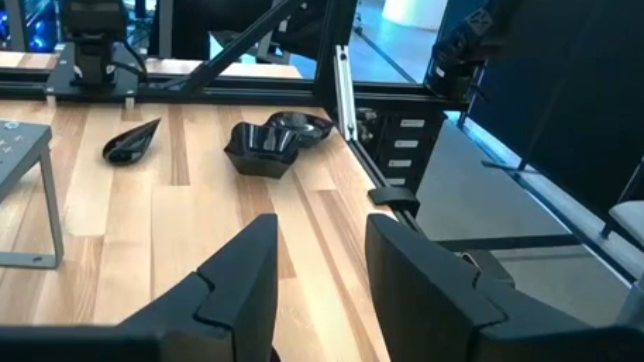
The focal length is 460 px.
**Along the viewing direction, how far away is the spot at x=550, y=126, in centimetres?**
233 cm.

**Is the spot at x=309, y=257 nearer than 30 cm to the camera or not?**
Nope.

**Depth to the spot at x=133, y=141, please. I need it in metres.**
0.54 m.

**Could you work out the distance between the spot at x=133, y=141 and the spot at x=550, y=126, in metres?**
2.25 m.

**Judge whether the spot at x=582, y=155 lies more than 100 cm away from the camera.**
Yep.

